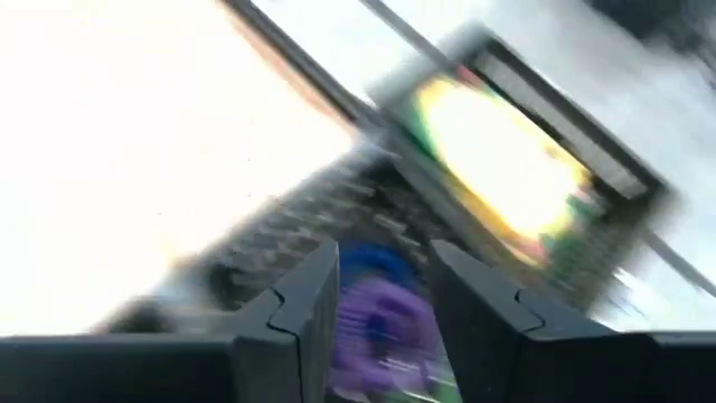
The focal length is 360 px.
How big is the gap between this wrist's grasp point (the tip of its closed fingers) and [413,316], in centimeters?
8.1

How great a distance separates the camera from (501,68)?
0.240 metres

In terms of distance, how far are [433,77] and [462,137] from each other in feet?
0.137

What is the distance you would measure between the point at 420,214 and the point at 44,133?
384 mm

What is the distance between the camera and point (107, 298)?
0.316m

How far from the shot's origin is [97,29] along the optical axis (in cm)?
41.1

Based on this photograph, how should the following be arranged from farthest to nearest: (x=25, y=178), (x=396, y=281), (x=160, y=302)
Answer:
(x=25, y=178), (x=396, y=281), (x=160, y=302)

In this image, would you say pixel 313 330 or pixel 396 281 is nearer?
pixel 313 330

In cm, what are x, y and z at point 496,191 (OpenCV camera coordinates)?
(8.0, -0.6, 21.0)

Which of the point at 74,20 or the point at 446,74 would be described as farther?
the point at 74,20

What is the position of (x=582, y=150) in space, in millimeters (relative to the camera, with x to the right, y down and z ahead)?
(144, -33, 231)

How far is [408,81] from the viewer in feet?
0.707

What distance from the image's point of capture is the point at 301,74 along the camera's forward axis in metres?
0.443

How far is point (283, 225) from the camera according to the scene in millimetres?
189

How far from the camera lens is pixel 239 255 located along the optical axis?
0.608 ft

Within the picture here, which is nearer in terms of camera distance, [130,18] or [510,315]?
[510,315]

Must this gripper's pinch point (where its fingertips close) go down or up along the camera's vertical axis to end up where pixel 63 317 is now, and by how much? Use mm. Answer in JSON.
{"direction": "down", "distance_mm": 79}

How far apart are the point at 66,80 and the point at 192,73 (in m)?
0.125

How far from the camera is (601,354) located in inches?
1.60

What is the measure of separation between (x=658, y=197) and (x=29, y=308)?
46.9cm

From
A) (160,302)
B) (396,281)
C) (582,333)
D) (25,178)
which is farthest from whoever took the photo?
(25,178)

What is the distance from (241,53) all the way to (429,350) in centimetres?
40.2

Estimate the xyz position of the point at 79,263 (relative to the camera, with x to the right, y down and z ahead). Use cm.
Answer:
(-24.6, 5.5, 32.1)

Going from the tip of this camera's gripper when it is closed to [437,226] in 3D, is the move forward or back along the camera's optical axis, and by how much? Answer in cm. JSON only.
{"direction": "forward", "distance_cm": 8.3}

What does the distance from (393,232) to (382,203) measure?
0.71 inches

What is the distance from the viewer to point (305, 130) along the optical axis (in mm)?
419

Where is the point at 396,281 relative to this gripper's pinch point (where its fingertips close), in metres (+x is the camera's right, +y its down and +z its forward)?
(0.012, 0.026, 0.095)
